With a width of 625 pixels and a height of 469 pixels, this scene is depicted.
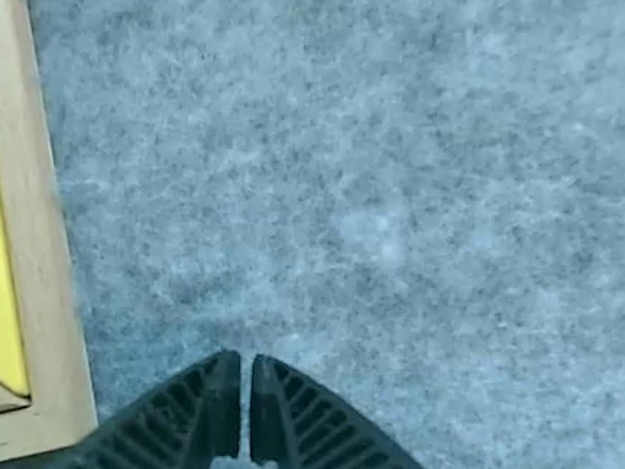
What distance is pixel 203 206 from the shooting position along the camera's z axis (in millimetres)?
144

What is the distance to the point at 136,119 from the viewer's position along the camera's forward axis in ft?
0.486

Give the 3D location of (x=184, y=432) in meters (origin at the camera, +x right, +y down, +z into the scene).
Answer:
(-0.020, 0.031, 0.103)

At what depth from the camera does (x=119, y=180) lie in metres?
0.146

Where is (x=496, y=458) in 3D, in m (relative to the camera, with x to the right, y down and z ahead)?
(0.037, 0.045, 0.132)

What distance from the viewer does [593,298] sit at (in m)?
0.136

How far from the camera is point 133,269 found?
143mm

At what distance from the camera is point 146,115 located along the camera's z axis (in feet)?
0.486

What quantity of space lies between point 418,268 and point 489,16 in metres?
0.058

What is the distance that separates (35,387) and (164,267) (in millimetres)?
36

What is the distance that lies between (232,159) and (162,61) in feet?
0.095

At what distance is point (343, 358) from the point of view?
13.7 cm

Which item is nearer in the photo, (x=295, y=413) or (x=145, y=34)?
(x=295, y=413)

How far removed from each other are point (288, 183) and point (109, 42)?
54 millimetres

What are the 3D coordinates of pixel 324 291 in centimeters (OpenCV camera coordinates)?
(0.3, 1.2, 13.9)

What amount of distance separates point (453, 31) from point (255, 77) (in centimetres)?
4.5

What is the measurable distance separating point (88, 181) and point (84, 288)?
24 mm

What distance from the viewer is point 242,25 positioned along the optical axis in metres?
0.150

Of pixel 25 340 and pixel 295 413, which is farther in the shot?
pixel 25 340

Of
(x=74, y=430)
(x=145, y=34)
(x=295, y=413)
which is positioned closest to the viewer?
(x=295, y=413)

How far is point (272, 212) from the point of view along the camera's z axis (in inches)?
5.62

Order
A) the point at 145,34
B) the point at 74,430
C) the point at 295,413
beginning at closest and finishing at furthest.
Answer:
the point at 295,413, the point at 74,430, the point at 145,34

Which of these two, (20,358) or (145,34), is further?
(145,34)
